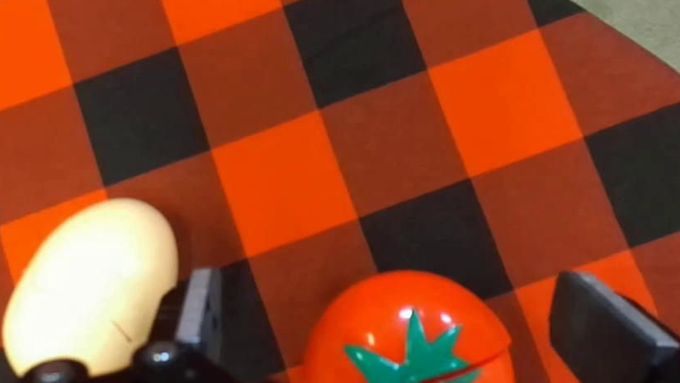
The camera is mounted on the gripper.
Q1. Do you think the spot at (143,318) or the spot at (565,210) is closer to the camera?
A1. The spot at (143,318)

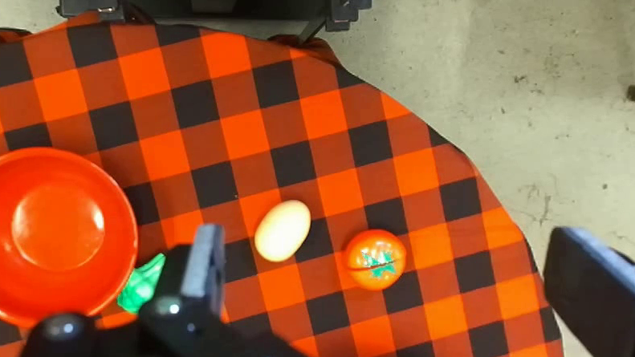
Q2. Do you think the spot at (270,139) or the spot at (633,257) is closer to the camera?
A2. The spot at (270,139)

